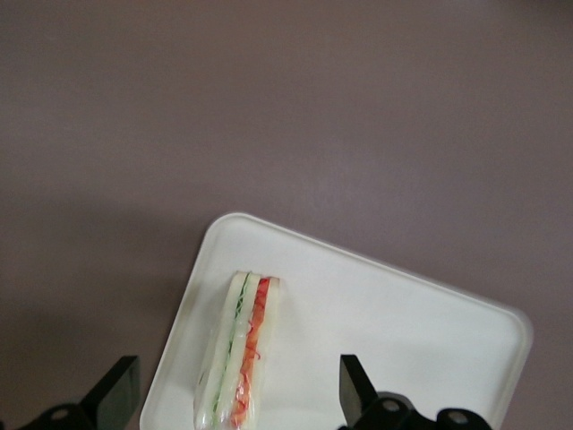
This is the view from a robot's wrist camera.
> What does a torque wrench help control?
How tightly a fastener is turned
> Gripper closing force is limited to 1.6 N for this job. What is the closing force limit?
The closing force is limited to 1.6 N.
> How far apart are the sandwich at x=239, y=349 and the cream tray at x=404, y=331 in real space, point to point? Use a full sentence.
From the sandwich at x=239, y=349 to the cream tray at x=404, y=331 it is 192 millimetres.
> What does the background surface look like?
A plain brownish surface
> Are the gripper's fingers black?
Yes, the gripper's fingers are black.
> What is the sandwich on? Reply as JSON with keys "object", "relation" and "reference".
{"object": "sandwich", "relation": "on", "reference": "white tray"}
